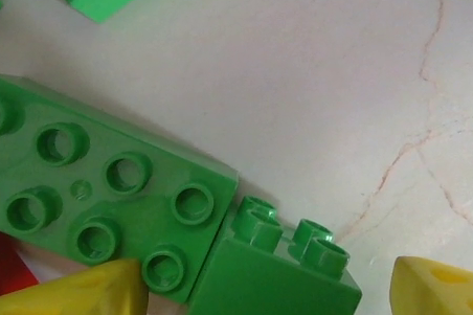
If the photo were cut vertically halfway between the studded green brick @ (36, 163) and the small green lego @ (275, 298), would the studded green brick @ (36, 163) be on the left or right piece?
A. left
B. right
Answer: A
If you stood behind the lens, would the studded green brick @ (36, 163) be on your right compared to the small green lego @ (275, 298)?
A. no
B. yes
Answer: A
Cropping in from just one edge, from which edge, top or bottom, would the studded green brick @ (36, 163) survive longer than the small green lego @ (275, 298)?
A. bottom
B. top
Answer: A
